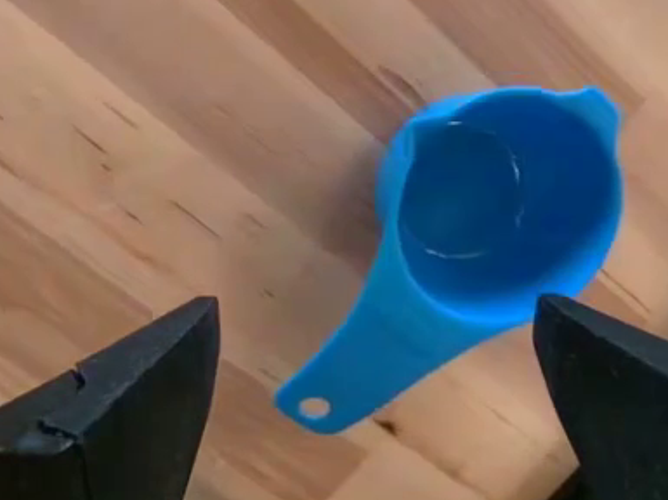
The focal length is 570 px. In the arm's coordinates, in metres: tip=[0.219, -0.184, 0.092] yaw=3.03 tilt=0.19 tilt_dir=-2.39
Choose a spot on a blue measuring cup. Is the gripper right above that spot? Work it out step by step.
Blue measuring cup: at (498, 177)
Spot straight below the gripper: (322, 211)
Offset right in the picture ~ 0.068 m
Offset up in the picture ~ 0.012 m
Picture right, in the arm's axes = (cos(yaw), sin(yaw)) = (cos(3.03), sin(3.03)) = (-0.994, 0.111)
Picture up, in the arm's axes = (-sin(yaw), cos(yaw)) = (-0.111, -0.994)
Move = offset right * picture right + offset up * picture up = 0.068 * (-0.994, 0.111) + 0.012 * (-0.111, -0.994) = (-0.069, -0.004) m
New position = tip + move = (0.219, -0.184) + (-0.069, -0.004) = (0.150, -0.188) m
Length of the move = sqrt((-0.069)**2 + (-0.004)**2) = 0.069 m
Lined up (within 0.02 m)? 0.069 >= 0.02, so no
